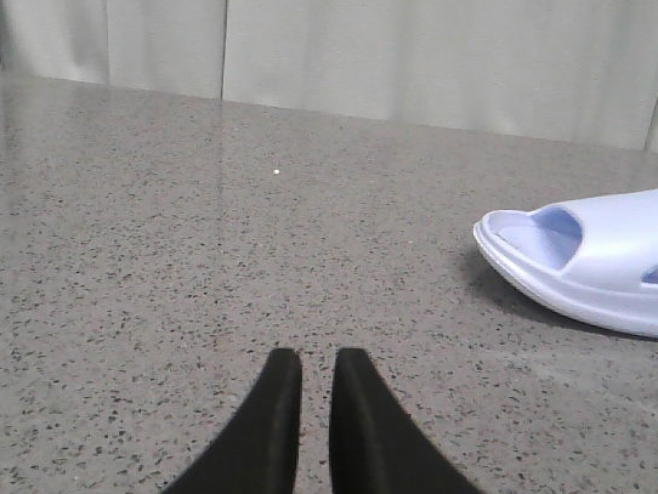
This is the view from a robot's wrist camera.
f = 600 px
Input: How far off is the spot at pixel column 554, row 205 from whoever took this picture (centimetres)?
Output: Roughly 34.7 cm from the viewpoint.
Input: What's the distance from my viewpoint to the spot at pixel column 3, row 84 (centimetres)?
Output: Depth: 59.1 cm.
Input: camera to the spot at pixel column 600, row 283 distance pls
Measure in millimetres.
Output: Roughly 290 mm.
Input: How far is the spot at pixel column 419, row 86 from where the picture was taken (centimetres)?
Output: It's roughly 61.4 cm from the lens.
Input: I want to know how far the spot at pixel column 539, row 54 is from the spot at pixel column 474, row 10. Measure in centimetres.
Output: Looks like 7.8 cm.
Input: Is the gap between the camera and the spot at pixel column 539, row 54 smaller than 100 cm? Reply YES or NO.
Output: YES
